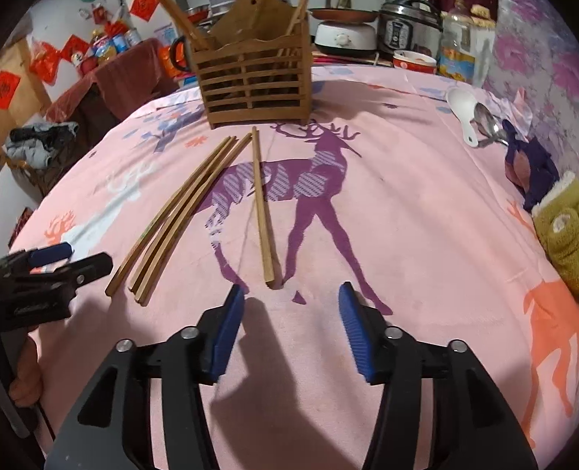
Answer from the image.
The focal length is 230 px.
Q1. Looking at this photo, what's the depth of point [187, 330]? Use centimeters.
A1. 7.5 cm

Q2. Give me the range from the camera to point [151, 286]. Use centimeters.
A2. 13.7 cm

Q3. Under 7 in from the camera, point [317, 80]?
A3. no

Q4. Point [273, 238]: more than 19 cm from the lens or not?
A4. no

